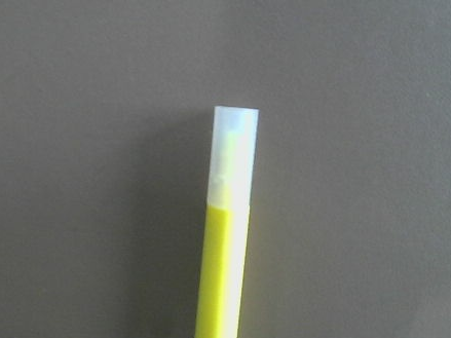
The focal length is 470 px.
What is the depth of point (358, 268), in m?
0.183
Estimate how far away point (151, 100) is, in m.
0.172
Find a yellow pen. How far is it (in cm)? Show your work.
Pixel: (235, 123)
Opposite edges: (203, 262), (243, 265)
Size in the image = sqrt((243 - 203)^2 + (265 - 262)^2) = 40 px
Real size: about 1.4 cm
Depth = focal length * real size / size in the image = 470 * 1.4 / 40 = 16.4 cm
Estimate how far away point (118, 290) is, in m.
0.181
